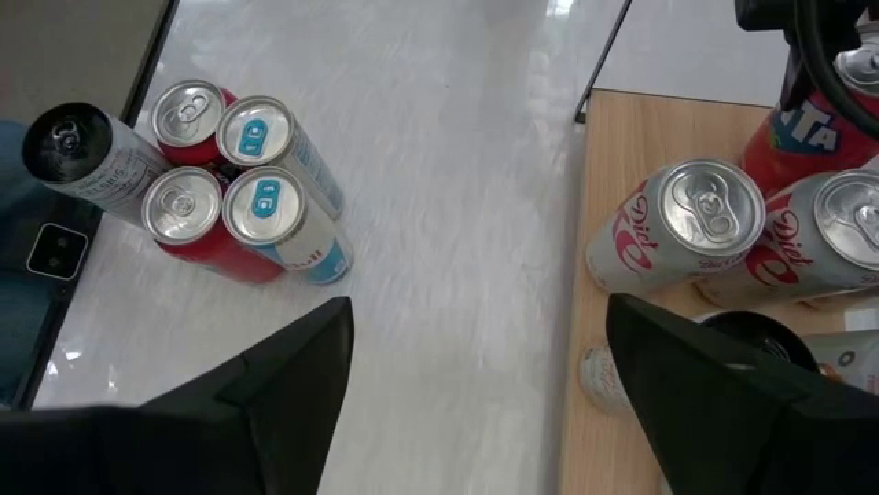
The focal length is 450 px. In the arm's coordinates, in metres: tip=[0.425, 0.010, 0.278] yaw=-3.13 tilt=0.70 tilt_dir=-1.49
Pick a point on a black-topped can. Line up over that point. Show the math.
Black-topped can: at (87, 156)
Going straight down, the gripper lands at: (467, 381)
Offset right in the picture ≈ -0.228 m
Offset up in the picture ≈ 0.122 m
Picture right, in the arm's axes = (cos(yaw), sin(yaw)) = (cos(-3.13), sin(-3.13)) = (-1.000, -0.012)
Picture up, in the arm's axes = (-sin(yaw), cos(yaw)) = (0.012, -1.000)
Move = offset right · picture right + offset up · picture up = -0.228 · (-1.000, -0.012) + 0.122 · (0.012, -1.000) = (0.229, -0.119) m
New position = tip + move = (0.425, 0.010) + (0.229, -0.119) = (0.654, -0.109) m
Distance to move = √(0.229² + (-0.119)²) = 0.258 m
Lined up to begin with (within 0.02 m)? 0.258 ≥ 0.02, so no
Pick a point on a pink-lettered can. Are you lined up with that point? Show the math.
Pink-lettered can: at (813, 256)
Going straight down, the gripper lands at: (467, 381)
Offset right in the picture ≈ 0.181 m
Offset up in the picture ≈ 0.053 m
Picture right, in the arm's axes = (cos(yaw), sin(yaw)) = (cos(-3.13), sin(-3.13)) = (-1.000, -0.012)
Picture up, in the arm's axes = (-sin(yaw), cos(yaw)) = (0.012, -1.000)
Move = offset right · picture right + offset up · picture up = 0.181 · (-1.000, -0.012) + 0.053 · (0.012, -1.000) = (-0.180, -0.055) m
New position = tip + move = (0.425, 0.010) + (-0.180, -0.055) = (0.245, -0.045) m
Distance to move = √((-0.180)² + (-0.055)²) = 0.188 m
Lined up (within 0.02 m)? 0.188 ≥ 0.02, so no
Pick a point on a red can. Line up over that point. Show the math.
Red can: at (184, 226)
Going straight down, the gripper lands at: (467, 381)
Offset right in the picture ≈ -0.181 m
Offset up in the picture ≈ 0.089 m
Picture right, in the arm's axes = (cos(yaw), sin(yaw)) = (cos(-3.13), sin(-3.13)) = (-1.000, -0.012)
Picture up, in the arm's axes = (-sin(yaw), cos(yaw)) = (0.012, -1.000)
Move = offset right · picture right + offset up · picture up = -0.181 · (-1.000, -0.012) + 0.089 · (0.012, -1.000) = (0.182, -0.087) m
New position = tip + move = (0.425, 0.010) + (0.182, -0.087) = (0.607, -0.077) m
Distance to move = √(0.182² + (-0.087)²) = 0.202 m
Lined up to begin with (within 0.02 m)? 0.202 ≥ 0.02, so no
